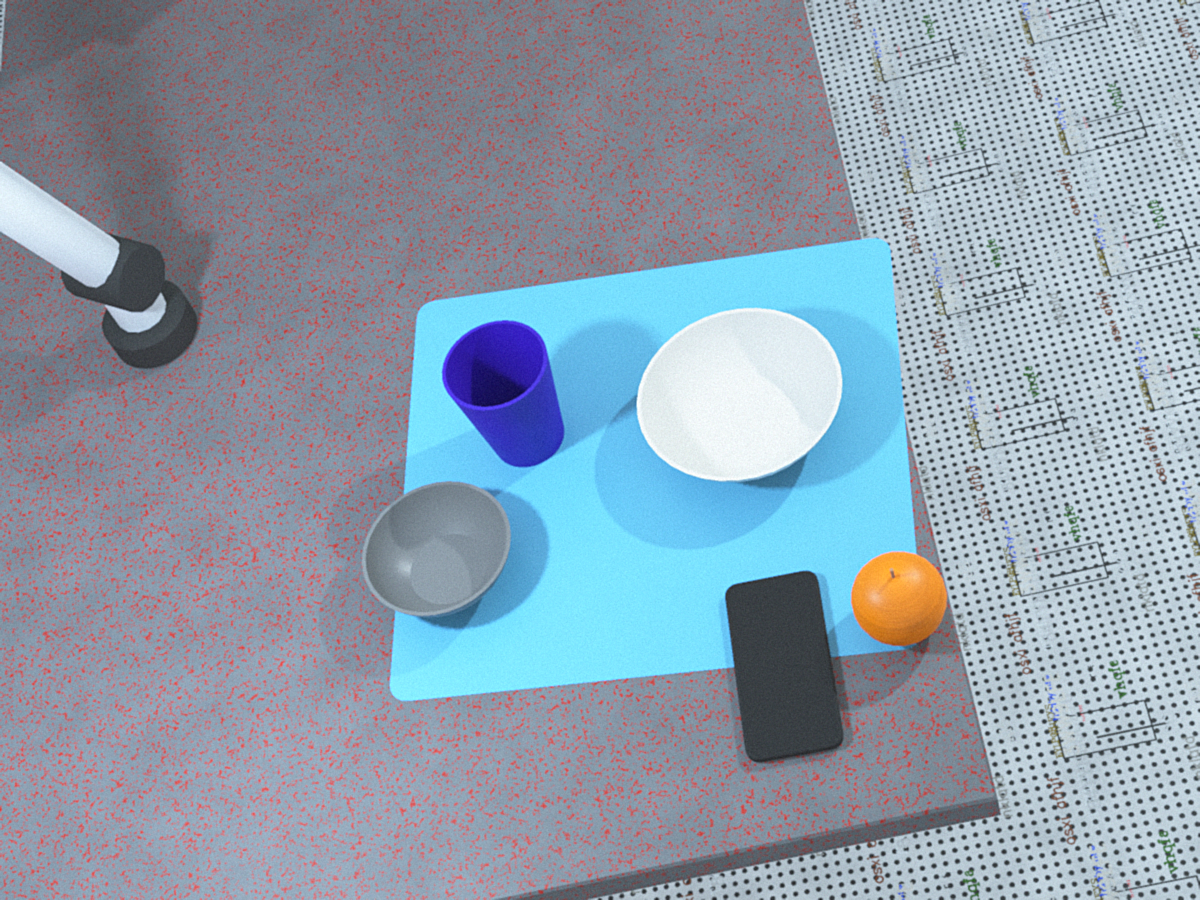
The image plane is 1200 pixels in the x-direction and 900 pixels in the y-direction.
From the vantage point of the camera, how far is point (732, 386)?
1.626m

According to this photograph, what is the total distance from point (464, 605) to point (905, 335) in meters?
1.350

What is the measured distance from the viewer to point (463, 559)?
5.241 ft

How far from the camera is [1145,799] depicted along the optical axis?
7.682 feet

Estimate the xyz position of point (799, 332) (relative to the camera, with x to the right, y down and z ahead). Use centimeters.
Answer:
(15.2, -8.9, 160.0)

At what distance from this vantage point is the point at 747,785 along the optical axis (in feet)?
4.739

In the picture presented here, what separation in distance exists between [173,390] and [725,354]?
0.477 meters

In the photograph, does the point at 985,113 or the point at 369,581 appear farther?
the point at 985,113

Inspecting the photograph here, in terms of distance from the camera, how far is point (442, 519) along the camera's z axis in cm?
161.3

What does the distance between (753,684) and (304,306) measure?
21.73 inches

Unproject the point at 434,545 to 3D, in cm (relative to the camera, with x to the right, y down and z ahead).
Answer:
(-12.7, 7.3, 161.1)

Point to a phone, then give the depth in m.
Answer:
[783,667], 1.478 m

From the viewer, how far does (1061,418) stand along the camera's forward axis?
2.637 metres

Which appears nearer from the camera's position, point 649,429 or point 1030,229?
point 649,429

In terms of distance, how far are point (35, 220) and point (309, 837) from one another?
1.687ft

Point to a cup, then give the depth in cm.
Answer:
(499,379), 163.5 cm

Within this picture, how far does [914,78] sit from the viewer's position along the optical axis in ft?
9.853

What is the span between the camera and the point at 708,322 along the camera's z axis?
1619mm

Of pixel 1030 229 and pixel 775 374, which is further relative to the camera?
pixel 1030 229
